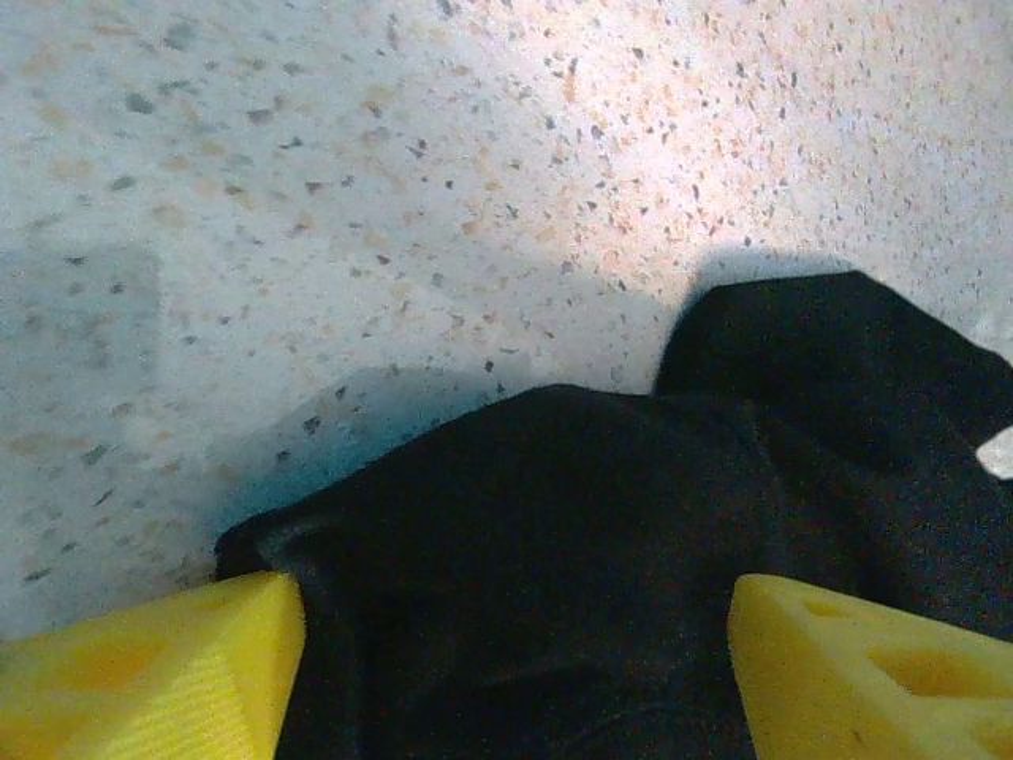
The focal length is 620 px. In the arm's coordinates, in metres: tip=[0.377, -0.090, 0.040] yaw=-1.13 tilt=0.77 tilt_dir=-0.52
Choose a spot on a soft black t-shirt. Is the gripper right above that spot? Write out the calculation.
Soft black t-shirt: pixel (554, 493)
Spot straight below the gripper: (514, 605)
Error right in the image ≈ 0.006 m
Error up in the image ≈ 0.017 m
Image right, in the arm's axes = (cos(yaw), sin(yaw)) = (cos(-1.13), sin(-1.13)) = (0.427, -0.904)
Image up, in the arm's axes = (-sin(yaw), cos(yaw)) = (0.904, 0.427)
Move = error right × image right + error up × image up = 0.006 × (0.427, -0.904) + 0.017 × (0.904, 0.427) = (0.018, 0.002) m
New position = tip + move = (0.377, -0.090) + (0.018, 0.002) = (0.395, -0.088) m
Length of the move = √(0.018² + 0.002²) = 0.018 m
Lined up (within 0.02 m)? 0.018 < 0.02, so yes
